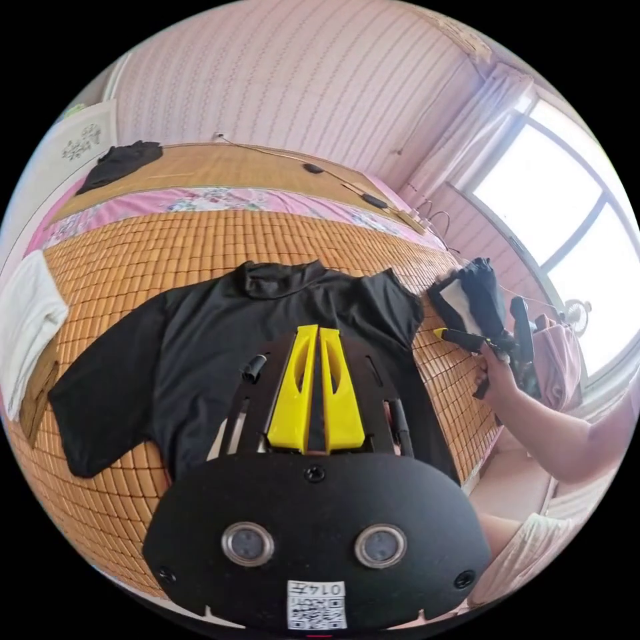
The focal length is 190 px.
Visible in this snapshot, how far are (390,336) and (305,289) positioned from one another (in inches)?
8.37

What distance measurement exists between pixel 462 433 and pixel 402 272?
0.523 m

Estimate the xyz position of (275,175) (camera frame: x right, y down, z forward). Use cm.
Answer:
(-20.8, -69.1, 67.2)

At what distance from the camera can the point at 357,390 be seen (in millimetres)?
79

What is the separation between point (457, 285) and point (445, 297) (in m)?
0.061

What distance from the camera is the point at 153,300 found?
24.5 cm

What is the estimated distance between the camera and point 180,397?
0.208 metres

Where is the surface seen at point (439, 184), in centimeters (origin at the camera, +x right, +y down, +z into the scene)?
(107.5, -130.9, 121.5)

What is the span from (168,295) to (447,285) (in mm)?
742

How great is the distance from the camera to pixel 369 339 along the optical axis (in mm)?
387

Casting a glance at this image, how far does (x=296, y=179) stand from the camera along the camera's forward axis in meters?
0.713

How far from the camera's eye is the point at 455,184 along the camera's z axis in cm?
118.7

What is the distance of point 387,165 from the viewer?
1.292 metres

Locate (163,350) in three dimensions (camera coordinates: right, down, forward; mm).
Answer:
(-239, 34, 223)

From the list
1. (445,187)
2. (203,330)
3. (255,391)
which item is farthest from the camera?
(445,187)

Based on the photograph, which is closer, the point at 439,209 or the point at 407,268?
the point at 407,268

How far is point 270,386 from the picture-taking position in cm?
7.9

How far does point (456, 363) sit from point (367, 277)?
0.364 meters

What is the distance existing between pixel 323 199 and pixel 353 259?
0.385m

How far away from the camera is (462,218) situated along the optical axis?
124.8 centimetres

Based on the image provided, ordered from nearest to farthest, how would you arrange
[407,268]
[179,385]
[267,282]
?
[179,385], [267,282], [407,268]

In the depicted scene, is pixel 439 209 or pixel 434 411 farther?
pixel 439 209
